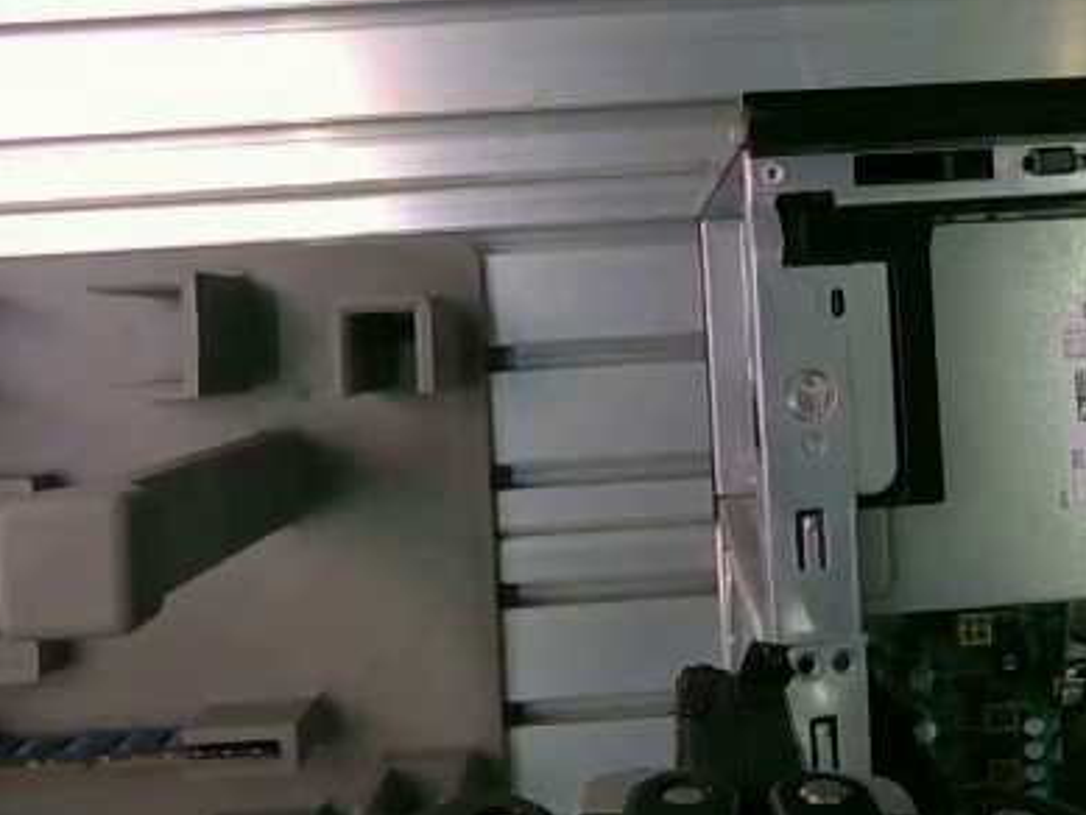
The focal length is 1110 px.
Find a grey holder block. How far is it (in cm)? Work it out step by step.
Pixel: (224, 311)
Edge pixels: (179, 280), (197, 398)
Apparent size = sqrt((197 - 179)^2 + (398 - 280)^2) = 119 px
Real size ≈ 3.6 cm
Distance = focal length * real size / apparent size = 1110 * 3.6 / 119 = 33.6 cm
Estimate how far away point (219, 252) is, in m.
0.373
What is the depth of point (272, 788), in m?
0.361
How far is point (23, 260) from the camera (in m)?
0.370
